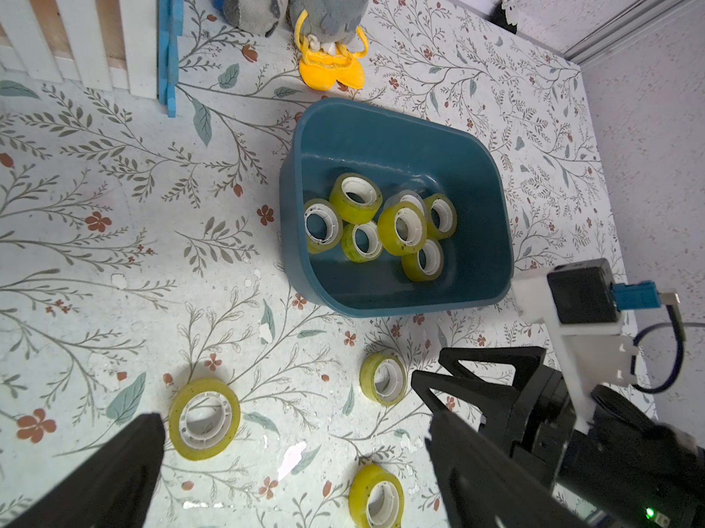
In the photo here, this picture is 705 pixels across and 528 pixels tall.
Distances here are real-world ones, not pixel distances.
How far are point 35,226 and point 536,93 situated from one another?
73.8 cm

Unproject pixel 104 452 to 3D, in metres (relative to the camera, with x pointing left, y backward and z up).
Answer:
(0.062, -0.065, -0.044)

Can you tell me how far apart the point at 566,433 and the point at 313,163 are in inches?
10.83

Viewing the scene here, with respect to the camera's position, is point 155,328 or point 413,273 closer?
point 155,328

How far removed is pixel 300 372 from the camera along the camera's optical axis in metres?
0.26

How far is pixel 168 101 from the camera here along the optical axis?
21.1 cm

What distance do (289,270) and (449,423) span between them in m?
0.19

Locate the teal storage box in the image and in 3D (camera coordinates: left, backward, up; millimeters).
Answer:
[396, 137], at (-41, -308, 120)

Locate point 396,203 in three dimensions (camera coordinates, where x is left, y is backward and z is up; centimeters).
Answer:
(-4.1, -30.6, 5.7)

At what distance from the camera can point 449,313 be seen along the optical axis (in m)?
0.38

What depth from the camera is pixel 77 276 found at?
0.18 m

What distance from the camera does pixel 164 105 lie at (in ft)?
0.75

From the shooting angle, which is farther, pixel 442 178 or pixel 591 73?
pixel 591 73

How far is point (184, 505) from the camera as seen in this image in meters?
0.20

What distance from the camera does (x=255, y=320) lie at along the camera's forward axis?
9.76 inches

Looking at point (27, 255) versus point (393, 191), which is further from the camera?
point (393, 191)

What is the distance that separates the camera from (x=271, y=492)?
0.769 feet

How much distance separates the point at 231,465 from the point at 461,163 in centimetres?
36.5
